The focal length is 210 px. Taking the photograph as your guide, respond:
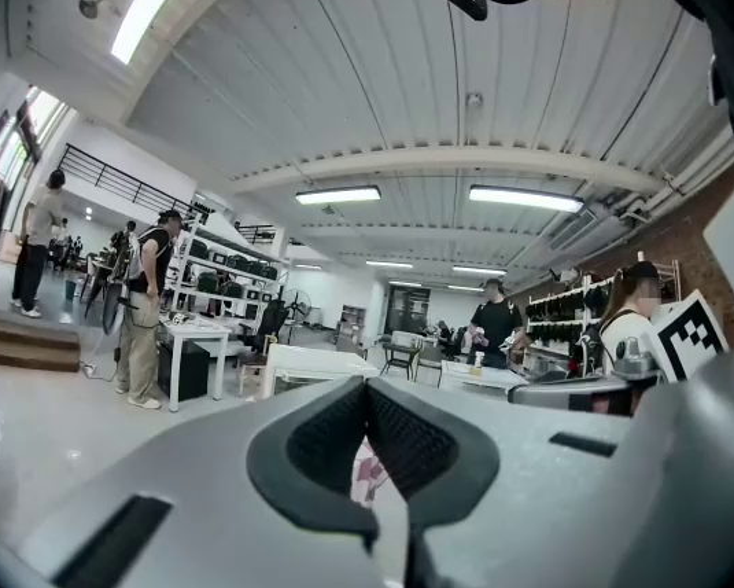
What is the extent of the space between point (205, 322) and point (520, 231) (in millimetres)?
4841

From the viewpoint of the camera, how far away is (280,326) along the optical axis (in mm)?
2966

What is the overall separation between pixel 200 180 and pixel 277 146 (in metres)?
1.431

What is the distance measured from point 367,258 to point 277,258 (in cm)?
220.5

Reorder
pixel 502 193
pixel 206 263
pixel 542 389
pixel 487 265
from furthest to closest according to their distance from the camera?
pixel 487 265, pixel 206 263, pixel 502 193, pixel 542 389

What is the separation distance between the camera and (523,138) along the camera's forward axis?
1.348m

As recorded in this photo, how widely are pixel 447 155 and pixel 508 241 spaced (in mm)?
2475

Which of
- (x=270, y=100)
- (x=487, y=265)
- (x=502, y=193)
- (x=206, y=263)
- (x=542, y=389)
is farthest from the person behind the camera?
(x=487, y=265)

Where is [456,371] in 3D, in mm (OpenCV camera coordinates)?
(839, 740, 1818)

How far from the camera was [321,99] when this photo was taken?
4.369 feet

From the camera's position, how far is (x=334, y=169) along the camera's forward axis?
2107 millimetres

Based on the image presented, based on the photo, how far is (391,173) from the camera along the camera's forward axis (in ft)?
7.577

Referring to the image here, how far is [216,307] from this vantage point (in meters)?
2.923

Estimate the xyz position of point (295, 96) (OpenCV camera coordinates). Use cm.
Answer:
(-62.0, -170.9, 129.3)

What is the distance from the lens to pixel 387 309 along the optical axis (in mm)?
5298

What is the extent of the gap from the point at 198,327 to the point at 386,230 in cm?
346.6

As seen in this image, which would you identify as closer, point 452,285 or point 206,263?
point 206,263

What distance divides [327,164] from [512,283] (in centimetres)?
522.2

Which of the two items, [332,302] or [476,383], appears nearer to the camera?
[476,383]

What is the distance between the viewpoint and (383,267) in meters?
5.186

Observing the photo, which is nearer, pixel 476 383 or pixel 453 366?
pixel 476 383

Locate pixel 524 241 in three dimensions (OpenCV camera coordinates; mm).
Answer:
(2870, -921, 3151)

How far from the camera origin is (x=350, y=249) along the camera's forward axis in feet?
16.267
